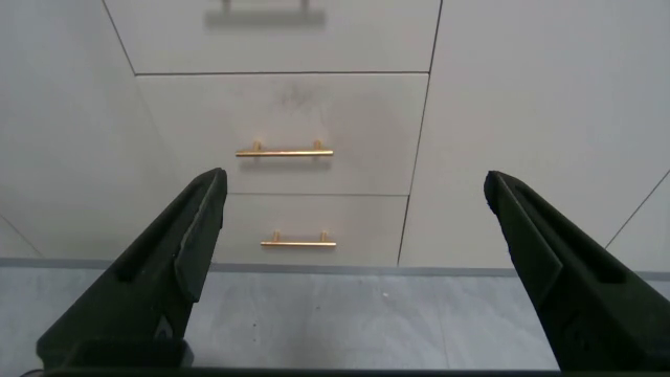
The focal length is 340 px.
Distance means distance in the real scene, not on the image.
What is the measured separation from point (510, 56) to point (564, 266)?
442 mm

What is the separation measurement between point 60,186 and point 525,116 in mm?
813

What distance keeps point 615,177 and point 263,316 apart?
72.2 cm

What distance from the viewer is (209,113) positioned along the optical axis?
1.687 ft

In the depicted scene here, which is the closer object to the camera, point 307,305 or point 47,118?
point 47,118

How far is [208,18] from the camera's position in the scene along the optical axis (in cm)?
41.9

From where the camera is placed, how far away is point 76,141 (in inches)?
22.00

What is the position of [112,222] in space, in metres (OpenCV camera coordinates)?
(-0.458, 0.074, 0.708)

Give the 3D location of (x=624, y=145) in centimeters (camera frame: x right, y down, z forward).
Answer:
(46.4, -6.7, 54.4)

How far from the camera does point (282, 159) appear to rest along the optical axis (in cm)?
57.4

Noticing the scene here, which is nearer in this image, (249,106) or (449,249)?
(249,106)

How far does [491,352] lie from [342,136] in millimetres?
527

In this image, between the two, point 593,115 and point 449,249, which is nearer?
point 593,115

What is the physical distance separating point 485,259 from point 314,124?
52.1 centimetres

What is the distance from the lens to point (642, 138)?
20.99 inches

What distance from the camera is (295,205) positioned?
0.655m

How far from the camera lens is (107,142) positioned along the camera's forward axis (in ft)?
1.829

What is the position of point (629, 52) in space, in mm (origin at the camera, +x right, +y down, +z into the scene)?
(381, -173, 440)

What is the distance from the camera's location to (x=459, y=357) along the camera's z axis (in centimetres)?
67.7

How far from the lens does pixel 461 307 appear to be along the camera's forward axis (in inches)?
29.58

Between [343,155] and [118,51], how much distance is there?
1.131 ft
